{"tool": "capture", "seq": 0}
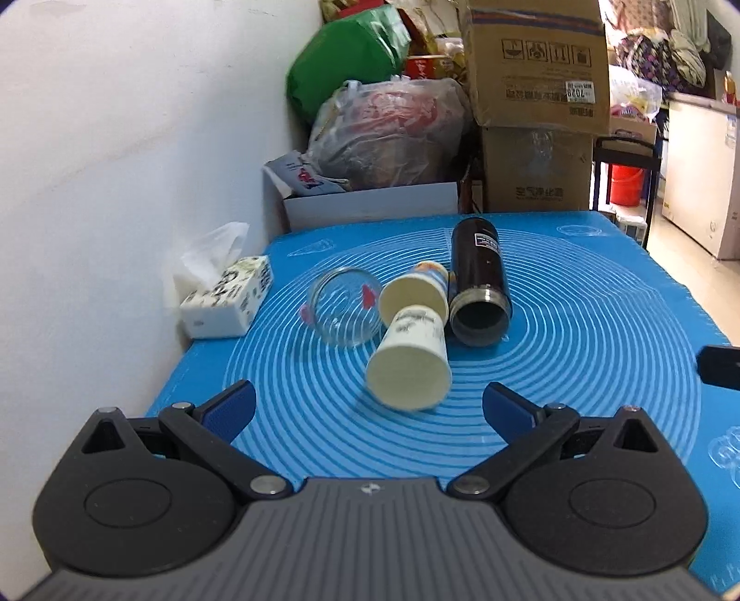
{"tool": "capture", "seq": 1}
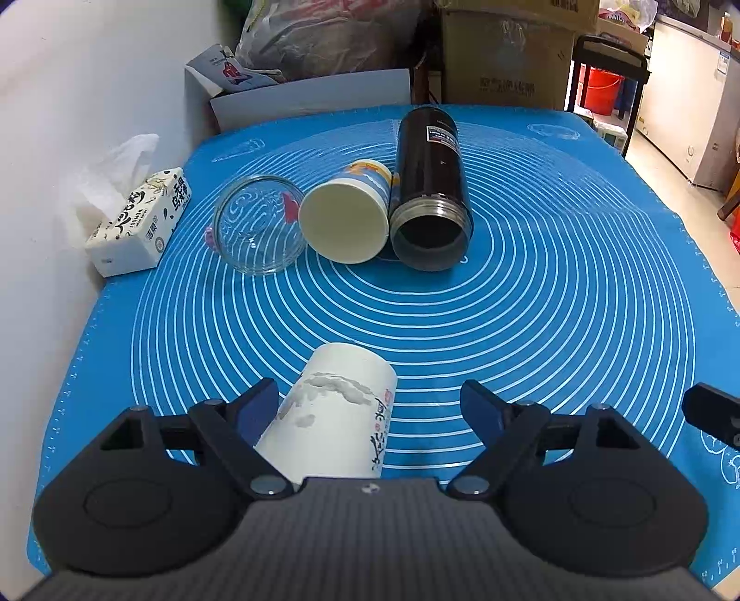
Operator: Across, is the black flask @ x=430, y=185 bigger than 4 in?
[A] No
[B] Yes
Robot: A
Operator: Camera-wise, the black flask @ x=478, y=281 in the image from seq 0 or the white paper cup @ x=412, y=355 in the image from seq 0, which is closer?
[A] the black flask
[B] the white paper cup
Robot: B
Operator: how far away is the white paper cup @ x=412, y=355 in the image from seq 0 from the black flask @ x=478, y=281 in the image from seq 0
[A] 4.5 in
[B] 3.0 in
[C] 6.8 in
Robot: A
